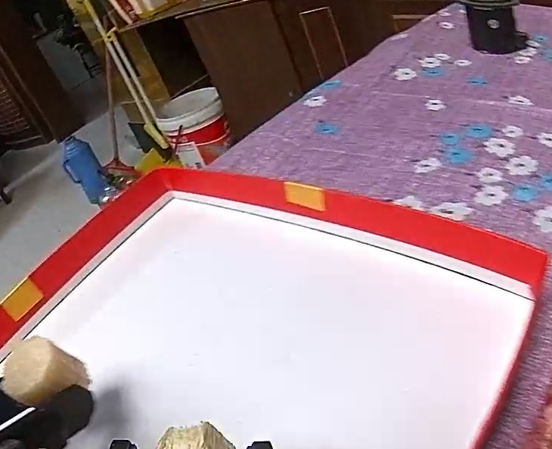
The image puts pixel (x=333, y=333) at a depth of 20 centimeters.
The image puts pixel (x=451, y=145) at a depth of 33 centimeters.
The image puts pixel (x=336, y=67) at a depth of 153 centimeters.
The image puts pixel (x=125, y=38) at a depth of 196 centimeters.
